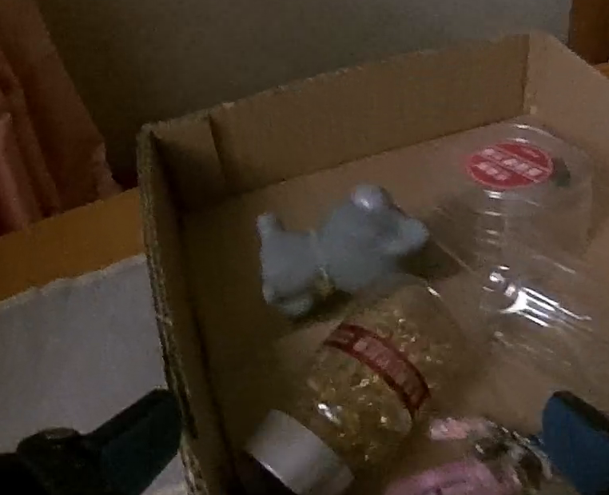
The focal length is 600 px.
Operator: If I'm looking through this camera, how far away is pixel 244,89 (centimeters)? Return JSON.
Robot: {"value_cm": 83.9}
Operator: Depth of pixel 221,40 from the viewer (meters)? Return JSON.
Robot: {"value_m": 0.781}
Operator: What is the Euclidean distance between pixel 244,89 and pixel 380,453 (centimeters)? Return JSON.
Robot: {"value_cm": 71.8}
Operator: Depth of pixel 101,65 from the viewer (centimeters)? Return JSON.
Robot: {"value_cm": 76.1}
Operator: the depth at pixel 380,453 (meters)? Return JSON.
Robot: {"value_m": 0.197}
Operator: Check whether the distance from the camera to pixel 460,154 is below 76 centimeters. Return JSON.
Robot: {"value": true}
